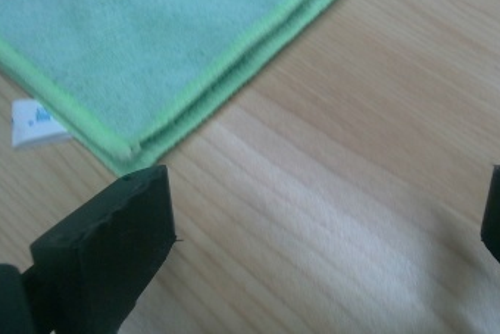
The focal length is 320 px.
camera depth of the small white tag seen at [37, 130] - 13 centimeters
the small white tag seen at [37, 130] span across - 2 centimeters
